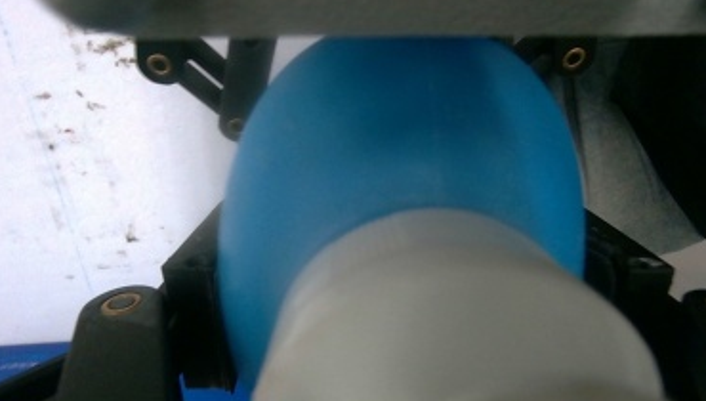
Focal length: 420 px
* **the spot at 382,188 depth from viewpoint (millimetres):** 78
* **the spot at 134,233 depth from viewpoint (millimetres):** 285
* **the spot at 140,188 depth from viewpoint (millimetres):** 275
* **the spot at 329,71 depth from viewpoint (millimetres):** 86
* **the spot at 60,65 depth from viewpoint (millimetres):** 252
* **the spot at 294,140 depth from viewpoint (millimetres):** 85
